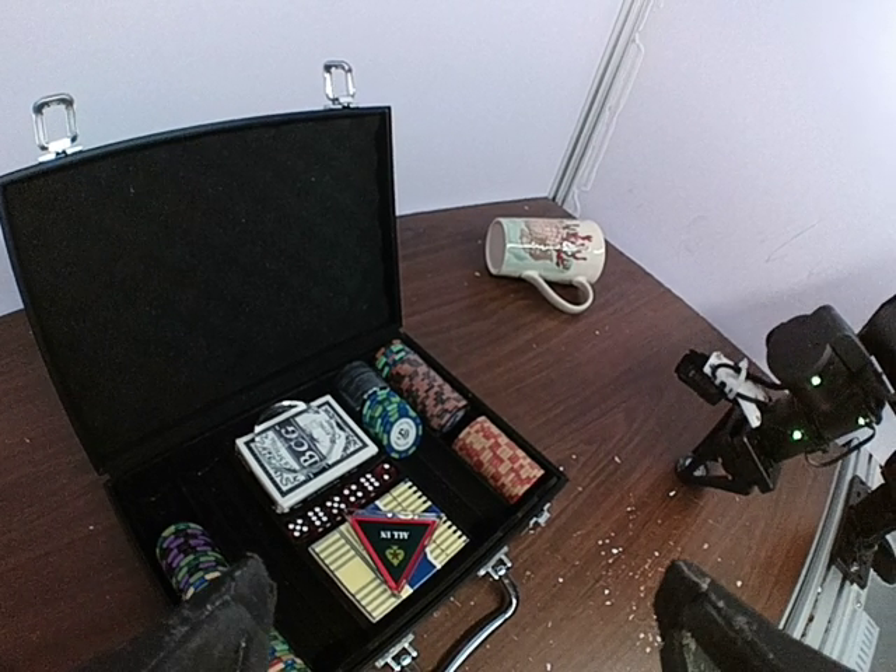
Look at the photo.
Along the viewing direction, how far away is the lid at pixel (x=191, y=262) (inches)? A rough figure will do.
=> 11 in
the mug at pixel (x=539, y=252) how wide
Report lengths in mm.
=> 98 mm
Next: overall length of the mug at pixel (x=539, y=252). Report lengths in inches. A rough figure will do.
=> 6 in
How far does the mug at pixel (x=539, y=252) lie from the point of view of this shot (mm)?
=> 573 mm
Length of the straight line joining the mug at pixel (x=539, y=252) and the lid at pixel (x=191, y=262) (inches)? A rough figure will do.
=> 16 in
